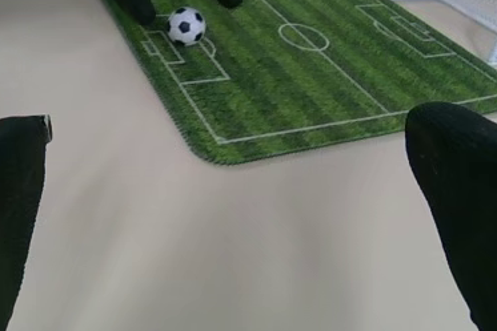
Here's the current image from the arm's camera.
the soccer ball at pixel (x=185, y=25) depth (from camera):
313 millimeters
the soccer ball at pixel (x=185, y=25) measured width:
23 millimeters
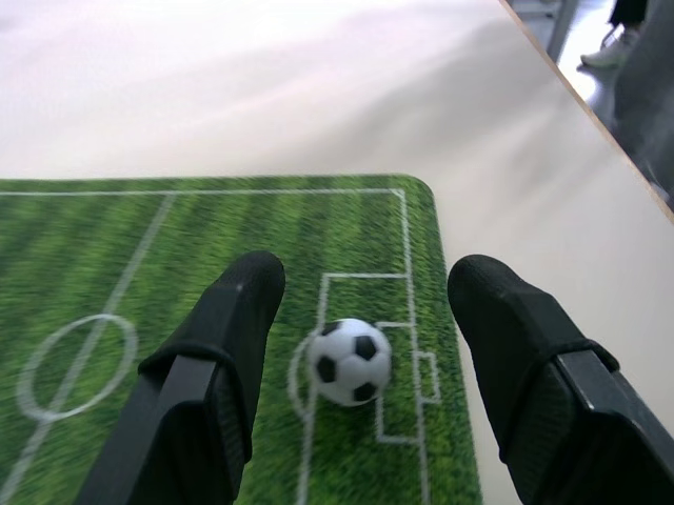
the soccer ball at pixel (x=350, y=352) depth (from camera):
121 millimeters
